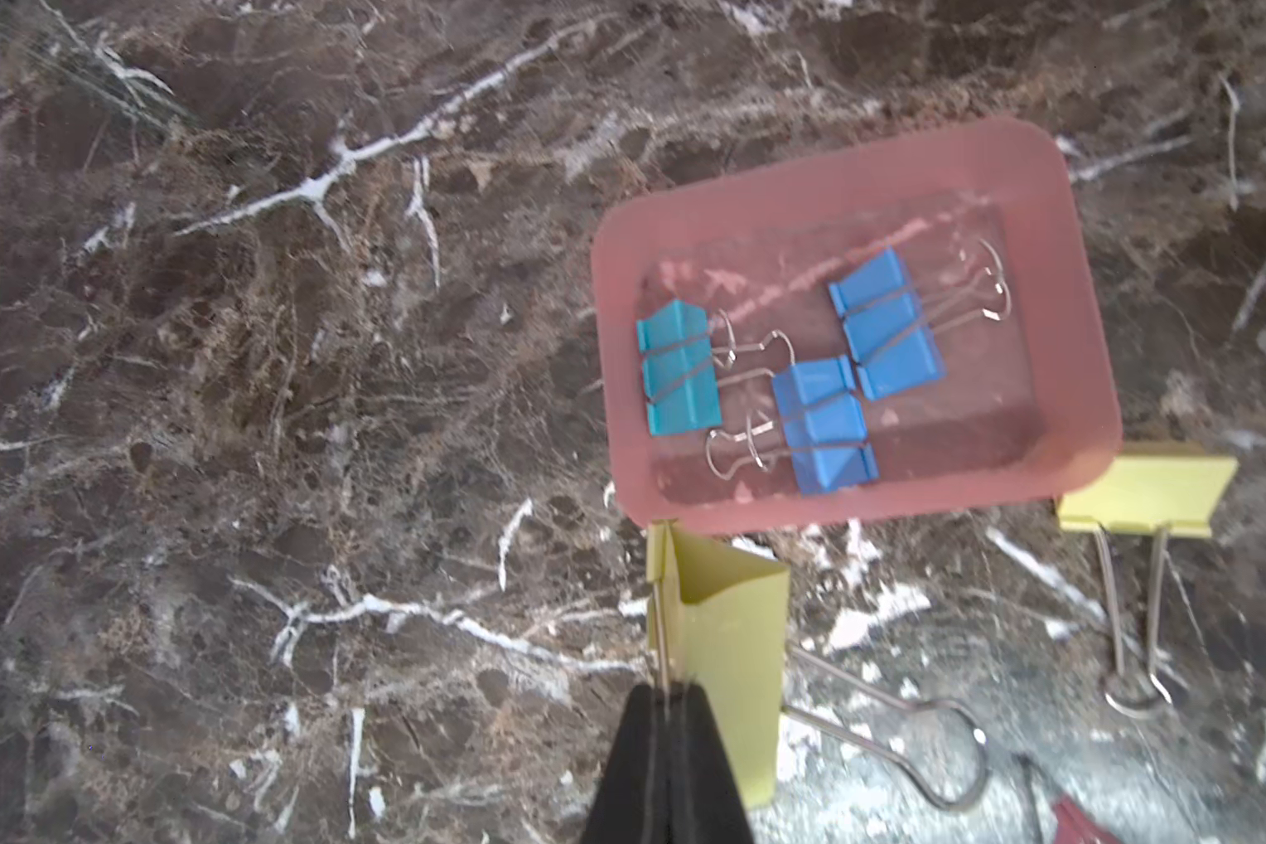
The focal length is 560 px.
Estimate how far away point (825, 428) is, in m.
0.228
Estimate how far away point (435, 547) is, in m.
0.279
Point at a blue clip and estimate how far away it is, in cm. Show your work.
Position in the image: (671, 335)
Edge pixels: (642, 371), (713, 362)
Span in the image = sqrt((713 - 642)^2 + (371 - 362)^2) = 72 px
True span ≈ 3.2 cm
Distance from the camera = focal length * true span / span in the image = 560 * 3.2 / 72 = 24.9 cm
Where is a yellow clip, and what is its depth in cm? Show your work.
Position in the image: (1162, 484)
Edge pixels: (1144, 534), (1149, 443)
Span in the image = sqrt((1149 - 1144)^2 + (534 - 443)^2) = 91 px
True span ≈ 3.5 cm
Distance from the camera = focal length * true span / span in the image = 560 * 3.5 / 91 = 21.5 cm
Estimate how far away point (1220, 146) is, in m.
0.229
